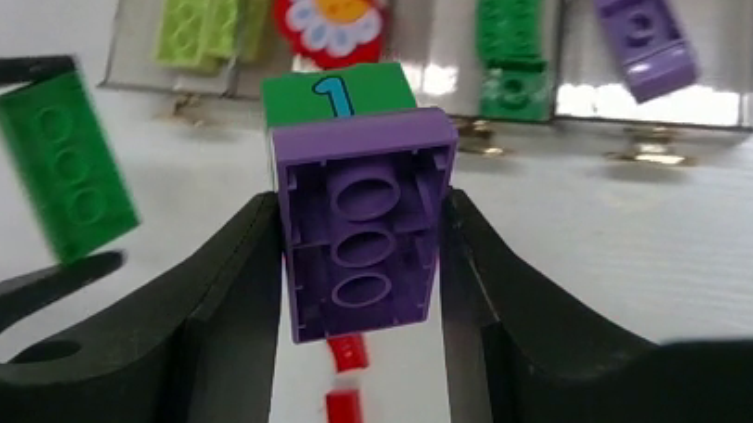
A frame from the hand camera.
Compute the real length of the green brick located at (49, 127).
approximately 6.2 centimetres
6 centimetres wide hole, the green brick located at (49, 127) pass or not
yes
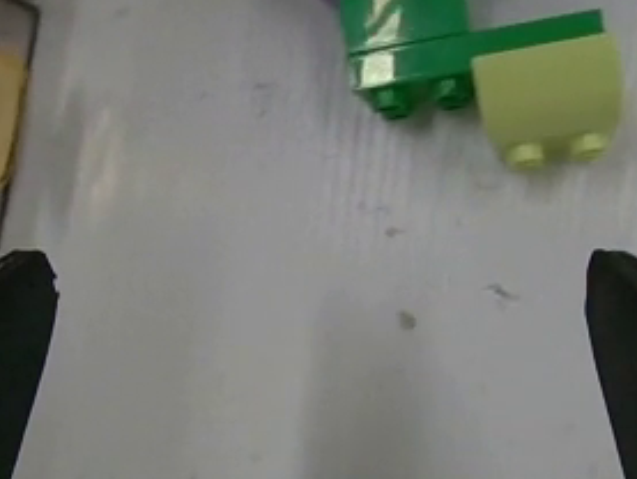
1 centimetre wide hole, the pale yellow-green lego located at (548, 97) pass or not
no
